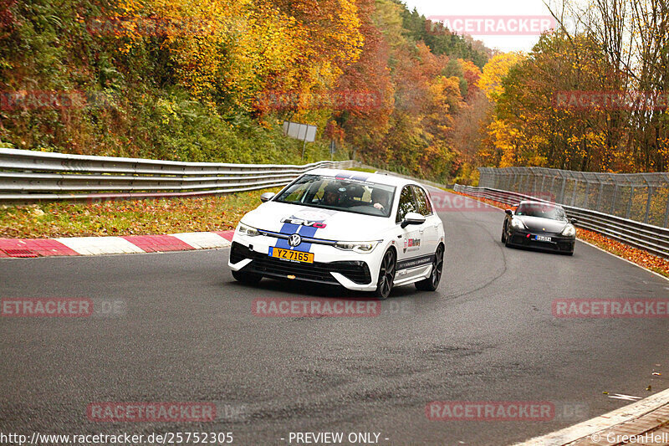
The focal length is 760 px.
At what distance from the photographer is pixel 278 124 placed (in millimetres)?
45562

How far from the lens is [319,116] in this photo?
204 ft

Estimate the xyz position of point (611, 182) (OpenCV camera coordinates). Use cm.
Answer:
(1104, -160, 3041)

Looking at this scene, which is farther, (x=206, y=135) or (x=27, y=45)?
(x=206, y=135)

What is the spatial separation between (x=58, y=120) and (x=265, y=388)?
14.1 m

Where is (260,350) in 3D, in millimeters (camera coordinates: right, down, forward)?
(-625, 1074, 6453)

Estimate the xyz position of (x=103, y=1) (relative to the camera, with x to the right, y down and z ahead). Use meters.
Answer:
(-6.69, -6.42, 22.11)

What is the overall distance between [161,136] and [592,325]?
17.0 metres

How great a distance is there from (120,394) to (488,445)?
7.55 feet

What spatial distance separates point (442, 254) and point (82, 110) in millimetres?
10952

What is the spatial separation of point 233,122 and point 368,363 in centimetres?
2791

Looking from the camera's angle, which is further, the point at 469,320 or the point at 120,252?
the point at 120,252

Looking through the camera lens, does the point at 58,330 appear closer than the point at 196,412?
No

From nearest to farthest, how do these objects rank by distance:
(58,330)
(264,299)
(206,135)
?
(58,330) → (264,299) → (206,135)

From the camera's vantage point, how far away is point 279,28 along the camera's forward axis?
32.0 m

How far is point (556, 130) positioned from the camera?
53250mm

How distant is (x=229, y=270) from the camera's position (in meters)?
11.2

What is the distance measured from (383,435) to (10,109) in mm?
14048

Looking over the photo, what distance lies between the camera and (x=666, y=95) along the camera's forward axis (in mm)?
32469

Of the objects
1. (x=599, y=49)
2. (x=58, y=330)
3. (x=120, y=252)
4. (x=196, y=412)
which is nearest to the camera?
(x=196, y=412)

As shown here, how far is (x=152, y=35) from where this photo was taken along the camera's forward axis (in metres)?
25.6

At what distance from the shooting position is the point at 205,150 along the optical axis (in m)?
27.5

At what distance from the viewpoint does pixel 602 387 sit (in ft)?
21.5
